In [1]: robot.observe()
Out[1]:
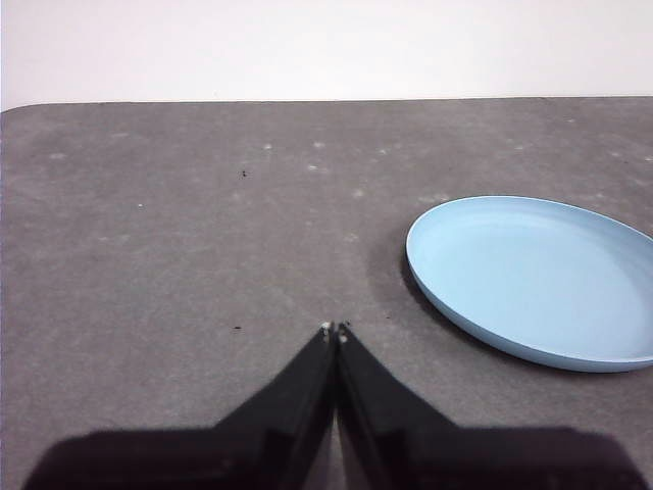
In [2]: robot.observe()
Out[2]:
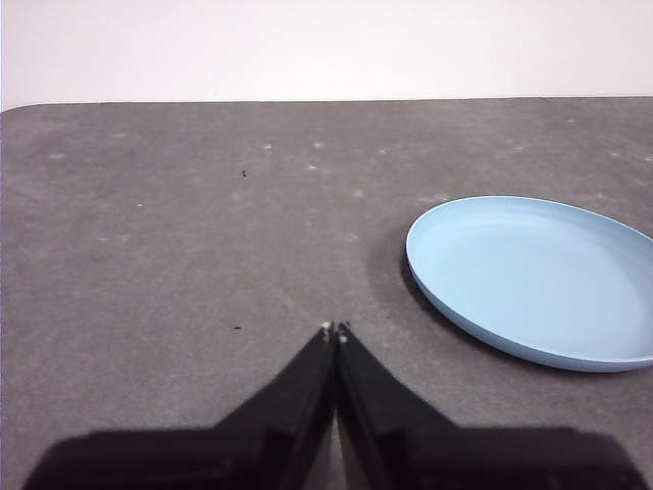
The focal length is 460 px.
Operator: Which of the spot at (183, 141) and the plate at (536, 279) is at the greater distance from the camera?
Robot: spot at (183, 141)
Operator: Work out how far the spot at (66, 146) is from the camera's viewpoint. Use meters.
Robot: 0.562
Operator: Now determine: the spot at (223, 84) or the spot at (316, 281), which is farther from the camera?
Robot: spot at (223, 84)
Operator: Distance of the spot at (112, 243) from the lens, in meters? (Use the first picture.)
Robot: 0.384
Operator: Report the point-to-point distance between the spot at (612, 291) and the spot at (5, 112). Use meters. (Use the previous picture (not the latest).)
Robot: 0.784
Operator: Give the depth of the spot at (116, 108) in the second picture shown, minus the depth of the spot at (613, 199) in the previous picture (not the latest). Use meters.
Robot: 0.203
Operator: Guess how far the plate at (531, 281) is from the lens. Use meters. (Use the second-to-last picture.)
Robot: 0.353
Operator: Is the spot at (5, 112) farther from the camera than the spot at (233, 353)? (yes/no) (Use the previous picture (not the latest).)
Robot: Yes.
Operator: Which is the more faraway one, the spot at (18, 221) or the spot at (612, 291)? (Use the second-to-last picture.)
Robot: spot at (18, 221)
